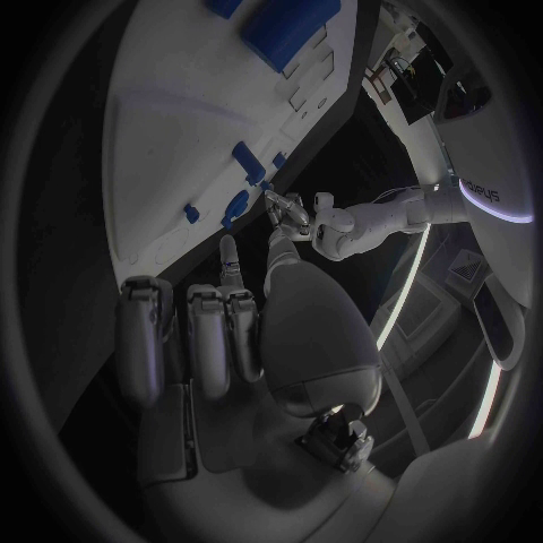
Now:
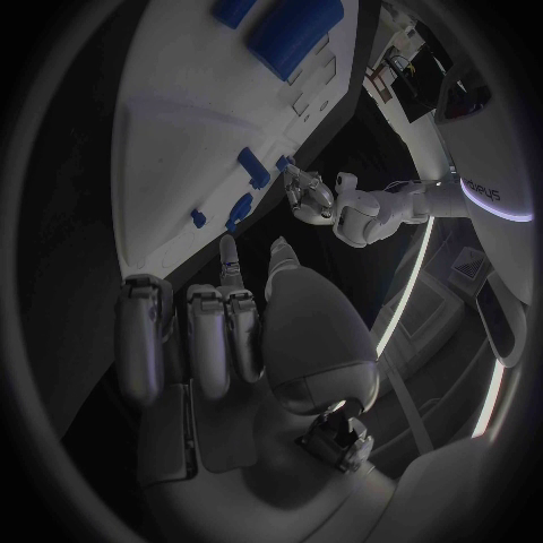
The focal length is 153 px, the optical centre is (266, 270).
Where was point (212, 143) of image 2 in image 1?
[205, 135]
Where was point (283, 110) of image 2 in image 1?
[279, 105]
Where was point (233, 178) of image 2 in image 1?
[228, 172]
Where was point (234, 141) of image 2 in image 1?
[229, 135]
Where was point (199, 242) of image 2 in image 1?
[194, 239]
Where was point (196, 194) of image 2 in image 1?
[189, 188]
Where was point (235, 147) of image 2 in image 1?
[230, 141]
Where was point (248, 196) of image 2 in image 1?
[244, 193]
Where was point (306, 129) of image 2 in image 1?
[303, 127]
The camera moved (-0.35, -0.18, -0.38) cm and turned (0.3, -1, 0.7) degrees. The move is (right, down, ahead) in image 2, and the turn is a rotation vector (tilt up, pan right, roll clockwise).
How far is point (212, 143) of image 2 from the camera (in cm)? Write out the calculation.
Match in image 1: (205, 135)
Lens distortion: too large to triangulate
Depth by eye: about 9.9 cm
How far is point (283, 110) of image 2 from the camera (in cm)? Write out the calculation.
Match in image 1: (279, 105)
Lens distortion: small
With the camera's turn undone = (279, 105) rotated by (-0.3, 1, -0.7) degrees = (280, 106)
Shift in y = 106 - 110 = -4 px, too small to triangulate
Depth by eye: about 15.7 cm
